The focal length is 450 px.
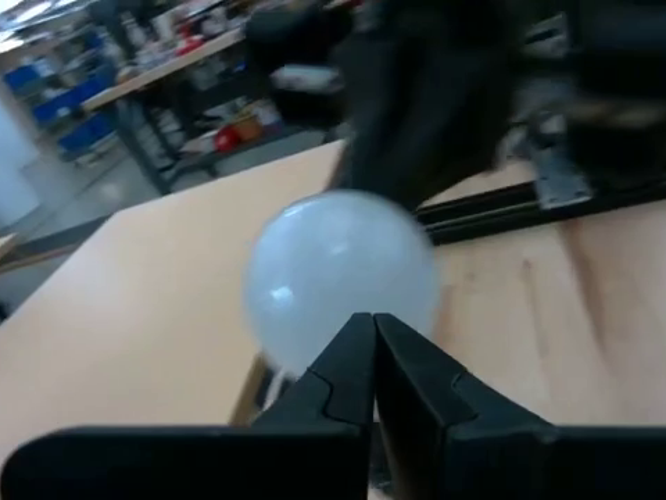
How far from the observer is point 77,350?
0.729m

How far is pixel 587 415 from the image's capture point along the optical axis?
0.340 metres

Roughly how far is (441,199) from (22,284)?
3.474m

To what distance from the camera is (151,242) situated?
3.221 feet

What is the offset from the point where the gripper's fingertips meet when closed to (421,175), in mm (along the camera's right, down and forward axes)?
(22, -47, 54)

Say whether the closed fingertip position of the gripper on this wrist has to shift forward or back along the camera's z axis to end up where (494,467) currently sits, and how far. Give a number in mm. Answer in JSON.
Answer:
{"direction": "back", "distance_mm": 64}

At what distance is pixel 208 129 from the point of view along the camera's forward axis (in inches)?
117.95

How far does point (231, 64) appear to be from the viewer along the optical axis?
9.127ft

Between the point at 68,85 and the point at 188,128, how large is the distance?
318.4 centimetres

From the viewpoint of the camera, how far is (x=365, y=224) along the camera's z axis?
132 mm

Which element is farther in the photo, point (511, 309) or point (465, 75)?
point (511, 309)

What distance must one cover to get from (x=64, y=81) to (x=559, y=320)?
612.6 cm

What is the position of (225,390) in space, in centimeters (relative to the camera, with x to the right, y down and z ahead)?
(-12.5, 16.3, 51.8)

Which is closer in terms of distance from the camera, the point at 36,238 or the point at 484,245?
the point at 484,245

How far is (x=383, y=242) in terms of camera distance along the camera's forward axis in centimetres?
13.1

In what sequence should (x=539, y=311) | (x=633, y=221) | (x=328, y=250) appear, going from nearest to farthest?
(x=328, y=250) < (x=539, y=311) < (x=633, y=221)

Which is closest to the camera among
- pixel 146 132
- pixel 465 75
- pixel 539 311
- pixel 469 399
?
pixel 469 399

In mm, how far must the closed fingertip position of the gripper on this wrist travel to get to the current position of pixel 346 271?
27

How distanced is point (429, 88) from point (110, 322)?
750 mm

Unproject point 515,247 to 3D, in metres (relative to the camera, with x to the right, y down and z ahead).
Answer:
(0.210, -0.002, 0.517)

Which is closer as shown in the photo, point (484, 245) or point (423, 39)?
point (423, 39)

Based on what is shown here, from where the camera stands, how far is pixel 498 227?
54.7 centimetres

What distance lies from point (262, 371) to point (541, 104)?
44.7 cm

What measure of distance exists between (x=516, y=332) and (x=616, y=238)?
0.158 meters

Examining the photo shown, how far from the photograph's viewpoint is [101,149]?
5.390 meters

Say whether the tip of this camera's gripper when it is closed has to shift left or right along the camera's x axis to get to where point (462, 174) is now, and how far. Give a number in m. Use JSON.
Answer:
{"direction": "right", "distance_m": 0.043}

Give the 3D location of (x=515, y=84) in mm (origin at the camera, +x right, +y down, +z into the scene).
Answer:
(66, -60, 161)
